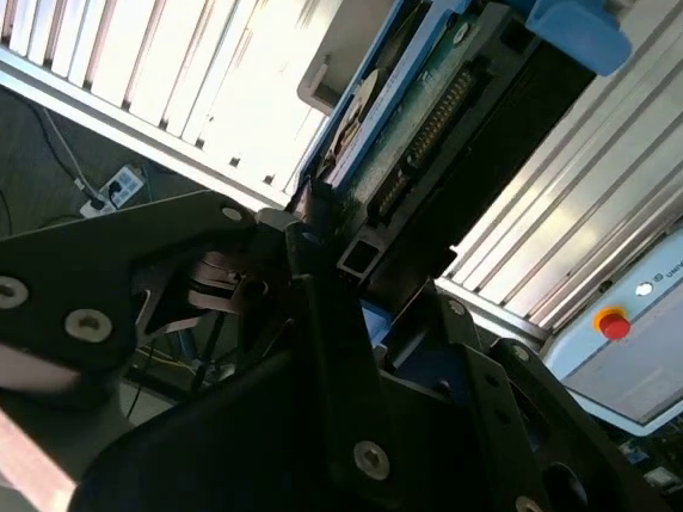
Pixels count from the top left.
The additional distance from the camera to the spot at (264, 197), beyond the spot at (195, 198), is 40.9 centimeters.
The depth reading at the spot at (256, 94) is 46.2 centimeters.
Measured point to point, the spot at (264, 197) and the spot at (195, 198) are 41.5 centimeters apart.
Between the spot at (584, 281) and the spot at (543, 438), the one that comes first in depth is the spot at (543, 438).
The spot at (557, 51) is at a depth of 9.8 centimeters.
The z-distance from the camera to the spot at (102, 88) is 45.9 centimeters.
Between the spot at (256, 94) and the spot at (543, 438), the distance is 42.8 centimeters.
